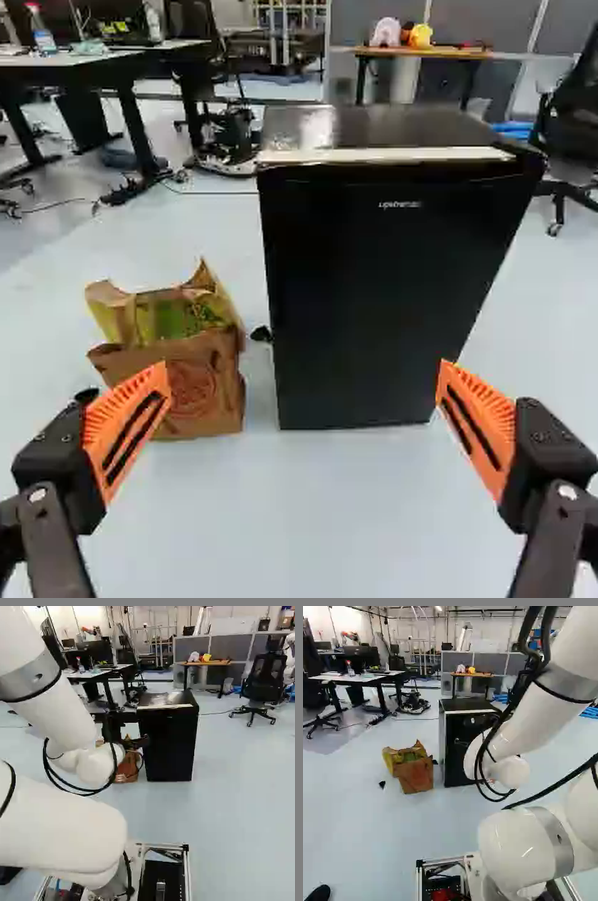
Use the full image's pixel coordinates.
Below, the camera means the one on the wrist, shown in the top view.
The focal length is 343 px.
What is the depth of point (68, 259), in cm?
174.4
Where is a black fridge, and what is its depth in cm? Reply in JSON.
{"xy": [381, 298], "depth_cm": 70.1}
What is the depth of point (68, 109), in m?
2.95
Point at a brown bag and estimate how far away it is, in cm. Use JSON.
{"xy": [196, 380], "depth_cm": 94.3}
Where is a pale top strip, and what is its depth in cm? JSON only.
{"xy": [387, 157], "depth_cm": 56.3}
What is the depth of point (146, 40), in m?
2.08
